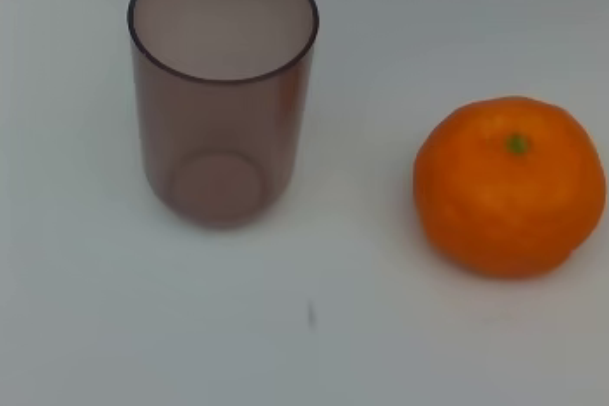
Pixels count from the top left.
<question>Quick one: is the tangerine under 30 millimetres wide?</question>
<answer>no</answer>
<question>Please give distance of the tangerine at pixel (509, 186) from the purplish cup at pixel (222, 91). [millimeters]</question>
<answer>119 millimetres</answer>
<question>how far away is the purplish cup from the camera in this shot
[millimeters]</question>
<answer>369 millimetres</answer>
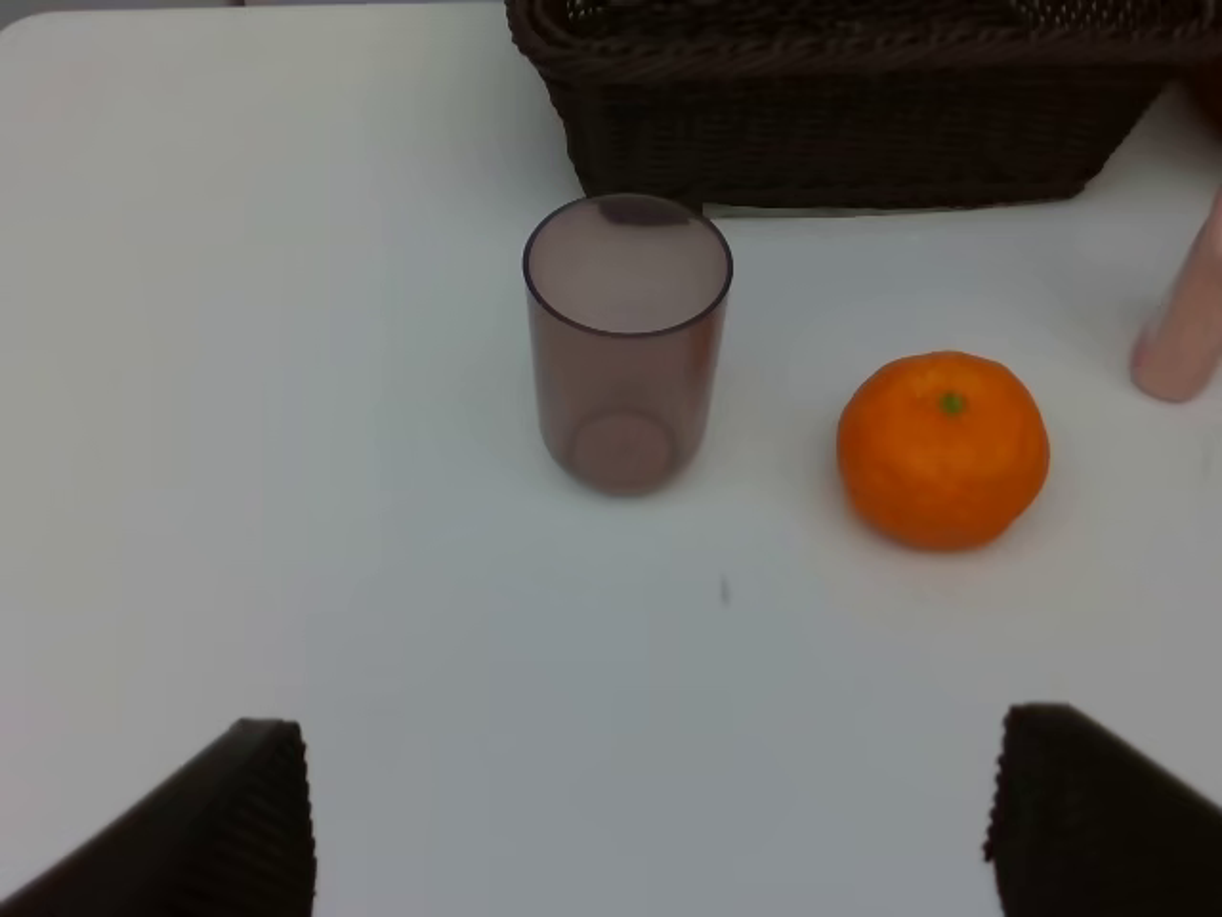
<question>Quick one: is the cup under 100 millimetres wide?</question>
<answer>yes</answer>
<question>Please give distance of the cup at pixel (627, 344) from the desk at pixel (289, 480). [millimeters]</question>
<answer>155 millimetres</answer>
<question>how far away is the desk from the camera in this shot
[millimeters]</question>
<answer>444 millimetres</answer>
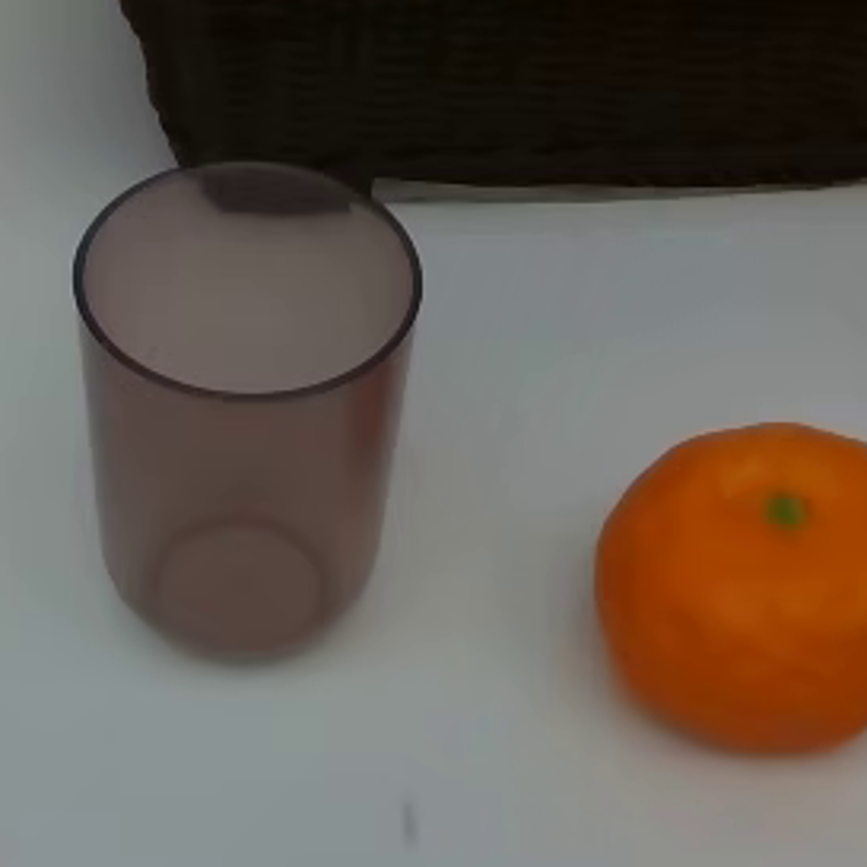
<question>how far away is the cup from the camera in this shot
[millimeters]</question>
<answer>368 millimetres</answer>
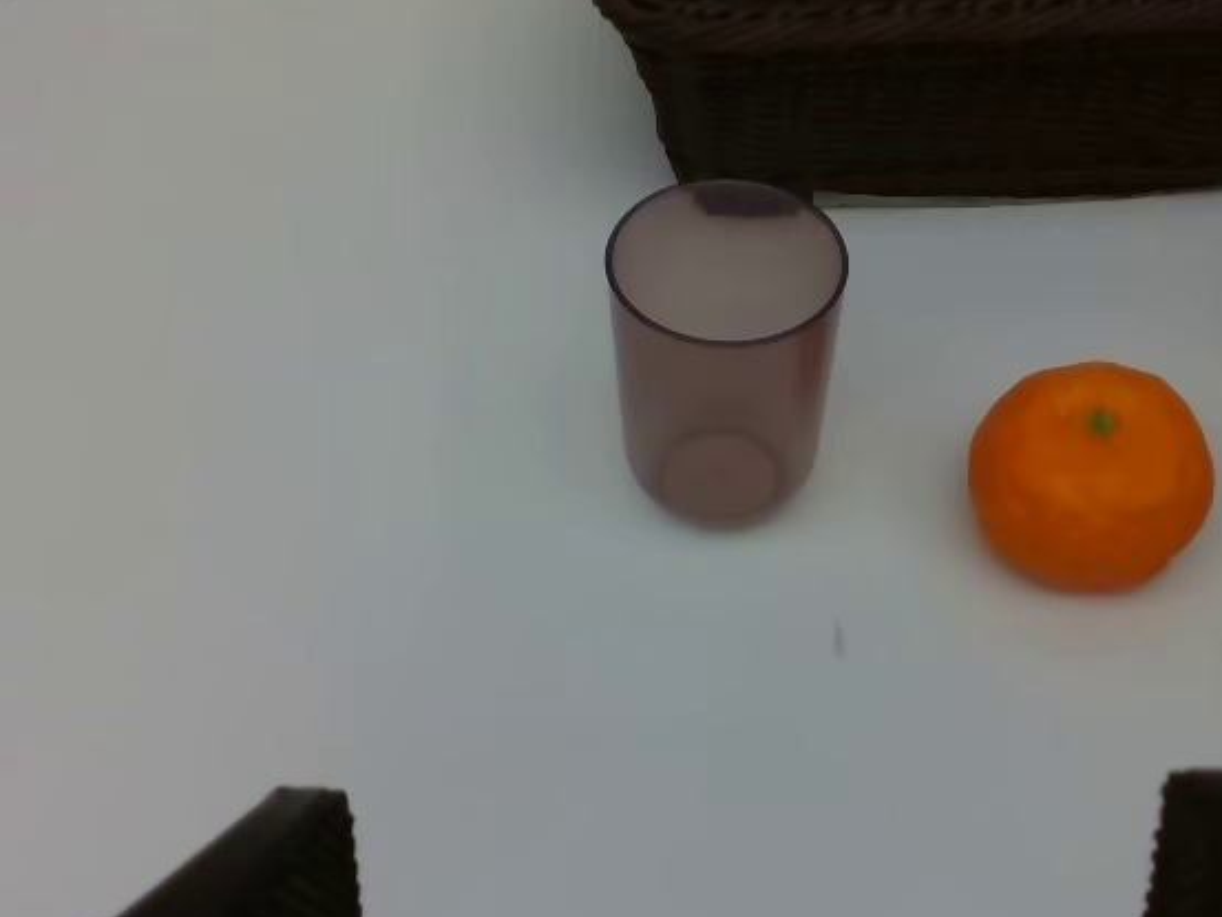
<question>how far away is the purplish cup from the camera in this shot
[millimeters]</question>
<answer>367 millimetres</answer>
